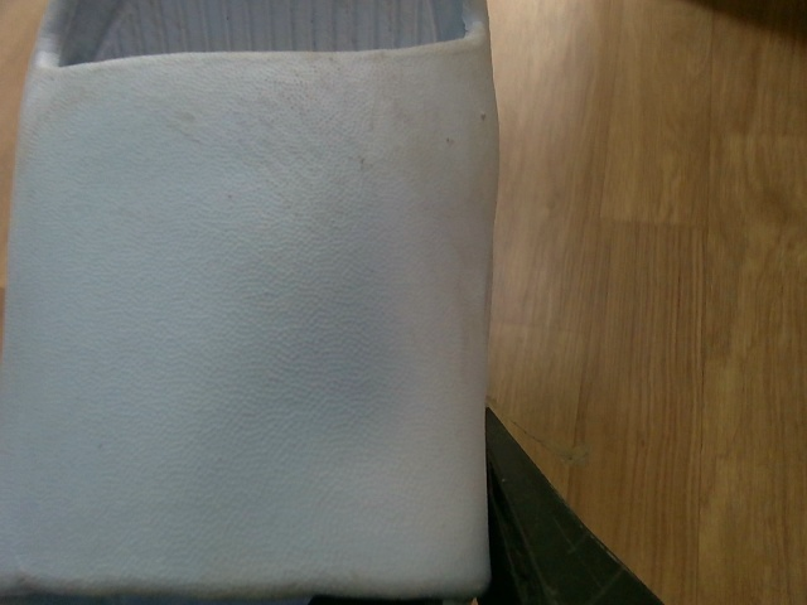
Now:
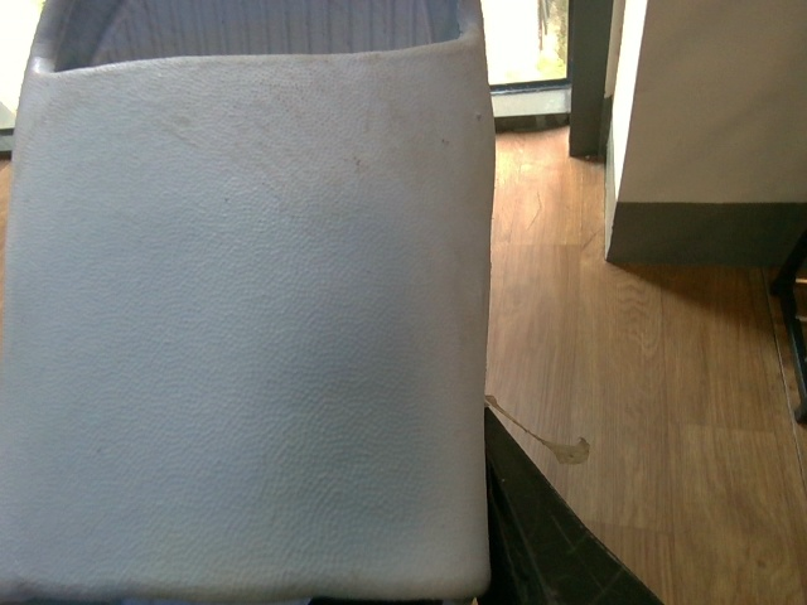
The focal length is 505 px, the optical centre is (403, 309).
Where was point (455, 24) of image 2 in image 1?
moved
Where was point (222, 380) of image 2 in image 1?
moved
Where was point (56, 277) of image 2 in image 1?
moved
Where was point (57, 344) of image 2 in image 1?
moved
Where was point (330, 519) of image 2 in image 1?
moved
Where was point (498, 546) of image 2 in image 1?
on the gripper
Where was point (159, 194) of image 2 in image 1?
moved
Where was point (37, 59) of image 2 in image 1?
moved
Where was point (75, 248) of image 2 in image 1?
moved
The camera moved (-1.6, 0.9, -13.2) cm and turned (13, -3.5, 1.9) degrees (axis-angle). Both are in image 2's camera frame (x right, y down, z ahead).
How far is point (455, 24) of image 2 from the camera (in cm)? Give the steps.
Same point in image 1: it moved, so can't triangulate
Depth by eye ≈ 7.8 cm
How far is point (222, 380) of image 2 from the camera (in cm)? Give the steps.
Same point in image 1: it moved, so can't triangulate
Depth by eye ≈ 6.1 cm
